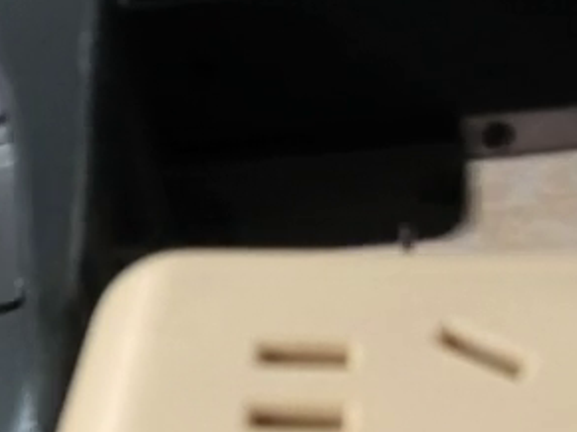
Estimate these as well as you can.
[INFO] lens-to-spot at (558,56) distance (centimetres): 16
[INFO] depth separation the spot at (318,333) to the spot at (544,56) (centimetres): 9
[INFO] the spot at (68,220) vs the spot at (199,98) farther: spot at (199,98)
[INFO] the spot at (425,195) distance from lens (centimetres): 16
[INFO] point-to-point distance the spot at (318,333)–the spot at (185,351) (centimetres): 1
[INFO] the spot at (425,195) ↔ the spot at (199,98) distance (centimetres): 4
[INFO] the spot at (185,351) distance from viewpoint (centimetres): 7
